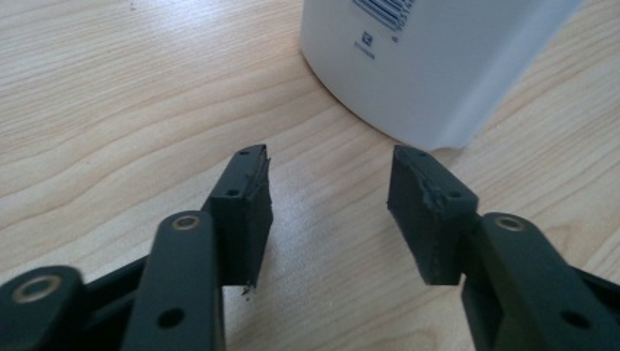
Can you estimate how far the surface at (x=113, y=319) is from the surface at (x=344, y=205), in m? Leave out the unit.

0.089

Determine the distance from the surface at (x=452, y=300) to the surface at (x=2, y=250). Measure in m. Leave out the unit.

0.164

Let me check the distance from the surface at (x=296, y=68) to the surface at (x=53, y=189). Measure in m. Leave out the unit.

0.118

